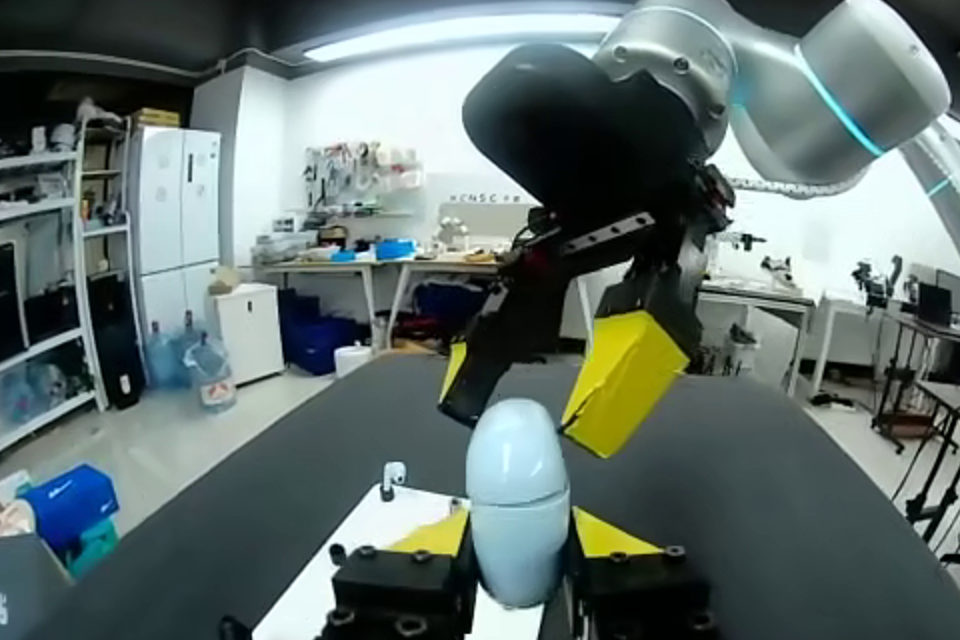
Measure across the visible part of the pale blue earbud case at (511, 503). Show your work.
True size: about 2.2 cm
Endpoints: (469, 506), (569, 499)
Size in the image = sqrt((569 - 469)^2 + (506 - 499)^2) = 100 px
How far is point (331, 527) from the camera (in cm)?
28.7
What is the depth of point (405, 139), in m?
2.95
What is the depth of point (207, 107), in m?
2.45
